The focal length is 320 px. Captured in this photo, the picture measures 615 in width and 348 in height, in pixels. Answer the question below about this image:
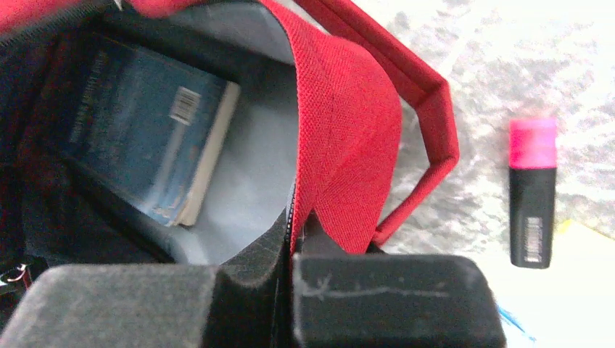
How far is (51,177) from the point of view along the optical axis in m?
0.314

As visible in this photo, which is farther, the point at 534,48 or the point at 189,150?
the point at 189,150

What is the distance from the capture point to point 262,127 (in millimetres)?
282

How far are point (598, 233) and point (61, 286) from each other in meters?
0.289

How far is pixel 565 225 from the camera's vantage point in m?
0.221

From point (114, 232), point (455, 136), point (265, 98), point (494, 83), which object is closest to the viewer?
point (455, 136)

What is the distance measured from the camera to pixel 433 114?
0.709ft

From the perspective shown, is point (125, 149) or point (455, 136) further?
point (125, 149)

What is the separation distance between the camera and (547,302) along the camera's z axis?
231 millimetres

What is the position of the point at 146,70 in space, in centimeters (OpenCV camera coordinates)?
(-15.7, -9.6, 29.5)

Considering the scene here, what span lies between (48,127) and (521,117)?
424mm

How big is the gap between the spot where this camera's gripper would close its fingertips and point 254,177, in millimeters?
146

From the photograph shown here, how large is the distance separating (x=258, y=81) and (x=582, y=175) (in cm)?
25.7

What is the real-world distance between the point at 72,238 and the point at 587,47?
1.470 feet

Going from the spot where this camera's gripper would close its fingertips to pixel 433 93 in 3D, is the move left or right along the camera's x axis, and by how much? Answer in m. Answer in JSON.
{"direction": "right", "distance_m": 0.087}

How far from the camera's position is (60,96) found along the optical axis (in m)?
0.309

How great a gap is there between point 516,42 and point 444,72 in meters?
0.049

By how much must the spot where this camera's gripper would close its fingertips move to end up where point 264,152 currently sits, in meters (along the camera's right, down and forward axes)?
(-0.038, -0.036, 0.133)

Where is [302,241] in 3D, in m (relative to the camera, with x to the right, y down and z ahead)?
(-0.003, 0.021, 0.096)

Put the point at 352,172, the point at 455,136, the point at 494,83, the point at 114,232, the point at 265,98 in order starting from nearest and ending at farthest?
the point at 352,172
the point at 455,136
the point at 494,83
the point at 265,98
the point at 114,232

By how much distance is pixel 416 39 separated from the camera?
242 mm

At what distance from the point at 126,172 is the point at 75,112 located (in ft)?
0.270

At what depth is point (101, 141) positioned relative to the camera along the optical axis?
12.23 inches

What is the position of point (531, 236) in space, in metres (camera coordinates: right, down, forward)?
(0.153, 0.045, 0.218)

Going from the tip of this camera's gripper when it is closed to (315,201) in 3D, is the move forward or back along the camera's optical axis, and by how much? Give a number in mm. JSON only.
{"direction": "back", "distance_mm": 31}

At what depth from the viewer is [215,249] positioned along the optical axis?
305 mm
